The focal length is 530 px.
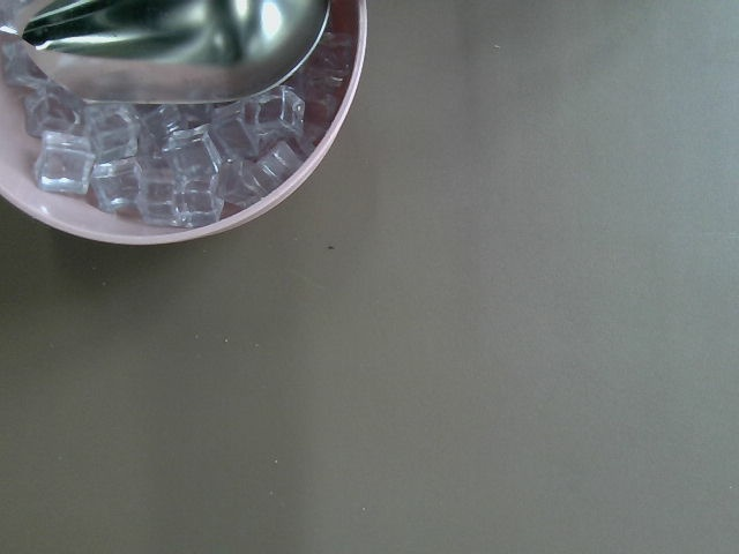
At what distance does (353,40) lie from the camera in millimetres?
247

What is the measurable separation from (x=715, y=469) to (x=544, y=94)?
24.9cm

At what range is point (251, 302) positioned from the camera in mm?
328

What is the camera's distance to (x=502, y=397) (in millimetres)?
322

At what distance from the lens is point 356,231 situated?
329mm

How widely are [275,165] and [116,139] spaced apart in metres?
0.086

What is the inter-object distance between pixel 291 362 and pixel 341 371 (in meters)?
0.031

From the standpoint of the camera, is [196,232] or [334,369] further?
[334,369]

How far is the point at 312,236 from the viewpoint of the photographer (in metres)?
0.330

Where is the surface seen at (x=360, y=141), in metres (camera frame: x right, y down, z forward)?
(-0.006, -0.084, 0.333)

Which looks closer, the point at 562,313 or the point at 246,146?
the point at 246,146

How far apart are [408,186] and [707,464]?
24.5 cm

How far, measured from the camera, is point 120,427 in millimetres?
324

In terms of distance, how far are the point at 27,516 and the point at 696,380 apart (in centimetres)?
41.3

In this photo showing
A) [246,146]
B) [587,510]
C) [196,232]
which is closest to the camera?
[196,232]

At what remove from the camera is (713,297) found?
0.324 metres

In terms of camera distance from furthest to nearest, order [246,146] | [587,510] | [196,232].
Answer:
1. [587,510]
2. [246,146]
3. [196,232]

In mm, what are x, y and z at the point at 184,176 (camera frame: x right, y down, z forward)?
(-97, -52, 278)

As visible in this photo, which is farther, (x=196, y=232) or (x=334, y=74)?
(x=334, y=74)

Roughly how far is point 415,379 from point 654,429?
146 mm

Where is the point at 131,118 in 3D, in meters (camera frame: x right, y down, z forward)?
(-0.123, -0.081, 0.274)

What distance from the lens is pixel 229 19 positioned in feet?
0.750

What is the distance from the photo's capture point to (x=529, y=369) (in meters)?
0.323
